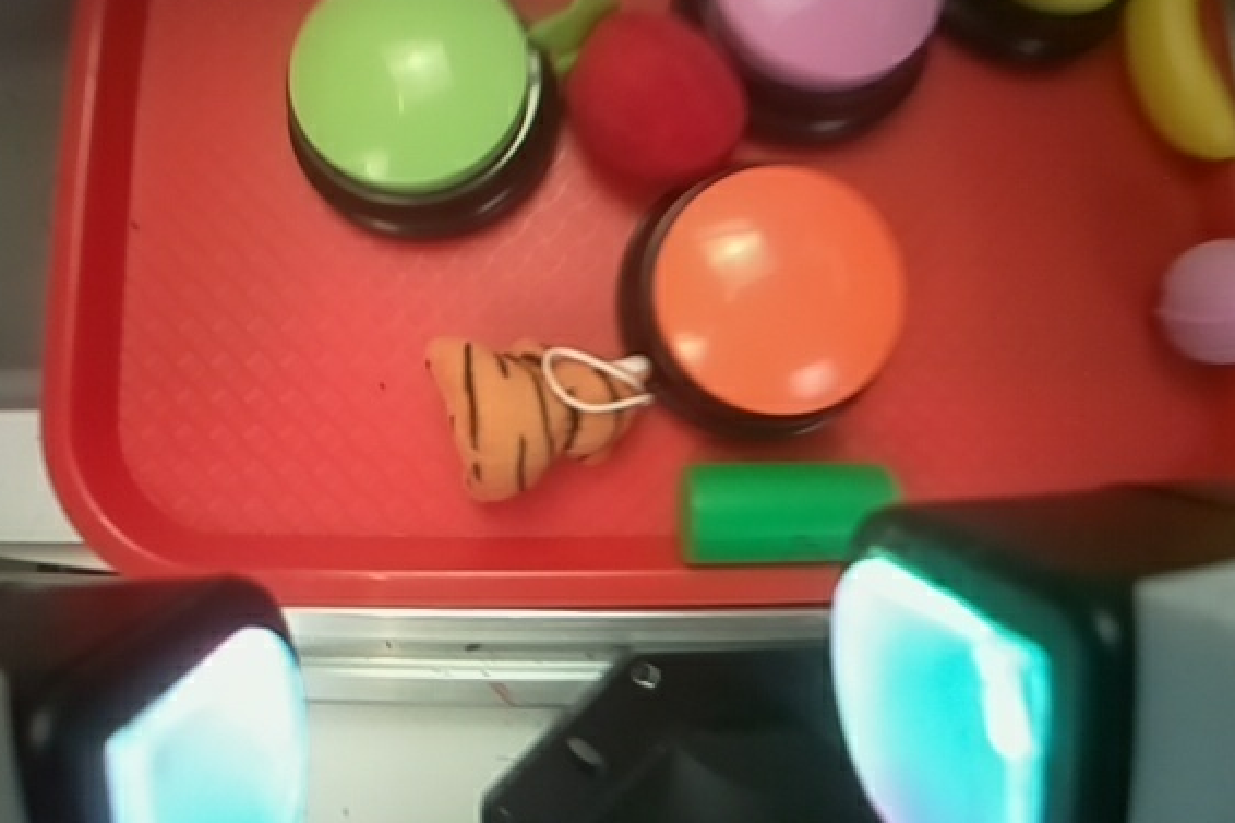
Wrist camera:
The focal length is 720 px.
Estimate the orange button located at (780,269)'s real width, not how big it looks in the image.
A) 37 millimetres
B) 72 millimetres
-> B) 72 millimetres
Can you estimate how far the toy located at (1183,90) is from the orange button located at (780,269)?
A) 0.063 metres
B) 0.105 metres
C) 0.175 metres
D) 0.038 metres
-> C) 0.175 metres
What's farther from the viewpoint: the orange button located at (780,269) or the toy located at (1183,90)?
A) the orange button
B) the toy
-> B) the toy
